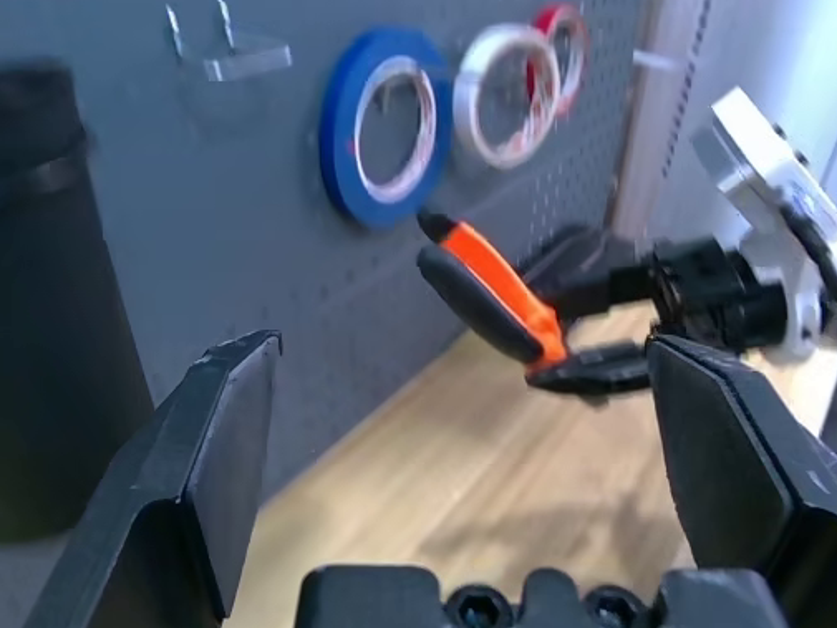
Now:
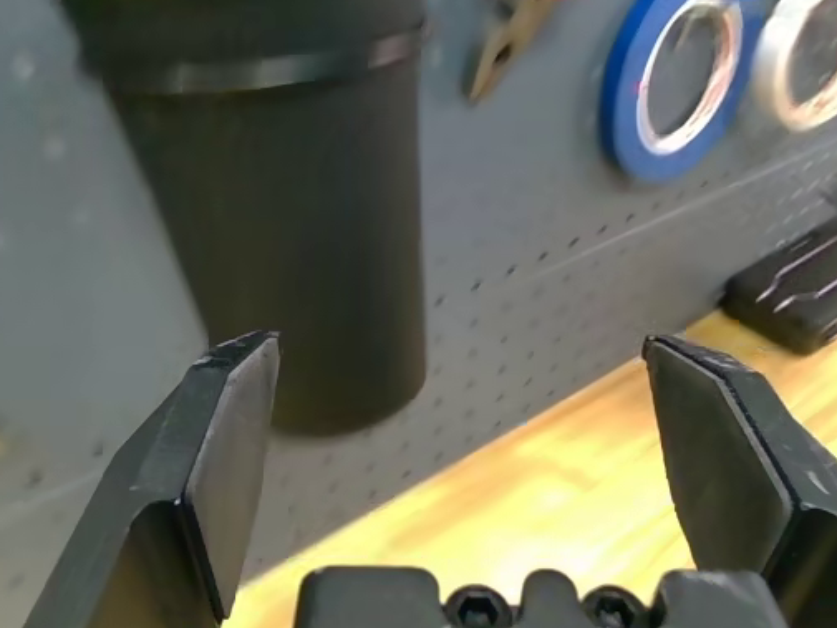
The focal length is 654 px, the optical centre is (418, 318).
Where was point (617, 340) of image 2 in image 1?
[388, 371]
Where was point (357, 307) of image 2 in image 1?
[75, 401]
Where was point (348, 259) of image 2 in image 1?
[55, 360]
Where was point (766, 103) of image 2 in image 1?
[472, 148]
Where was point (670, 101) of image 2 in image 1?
[387, 156]
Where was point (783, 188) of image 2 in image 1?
[507, 213]
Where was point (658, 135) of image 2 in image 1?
[380, 186]
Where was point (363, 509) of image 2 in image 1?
hidden
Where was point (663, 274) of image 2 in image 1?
[418, 303]
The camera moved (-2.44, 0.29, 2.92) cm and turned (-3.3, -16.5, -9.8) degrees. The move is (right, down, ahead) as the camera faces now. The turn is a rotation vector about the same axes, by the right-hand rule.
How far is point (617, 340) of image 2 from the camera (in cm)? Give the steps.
Same point in image 1: (388, 371)
Lens distortion: small
Without the rotation = (388, 371) rotated by (3.3, 16.5, 9.8) degrees = (573, 344)
Disparity in x = 573 - 617 = -44 px
Pixels from centre = 573 - 418 = 155 px
Depth = (focal length * move right - pixels from centre * move ahead) / disparity = (654 * (-2.44) - 155 * 2.92) / (-44) = (-1595.76 - 452.6) / (-44) = -2048.36 / (-44) = 46.6 cm
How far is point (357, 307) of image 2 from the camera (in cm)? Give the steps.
Same point in image 1: (75, 401)
Lens distortion: small
Without the rotation = (75, 401) rotated by (3.3, 16.5, 9.8) degrees = (284, 318)
Disparity in x = 284 - 357 = -73 px
Pixels from centre = 284 - 418 = -134 px
Depth = (focal length * move right - pixels from centre * move ahead) / disparity = (654 * (-2.44) - (-134) * 2.92) / (-73) = (-1595.76 - (-391.28)) / (-73) = -1204.48 / (-73) = 16.5 cm
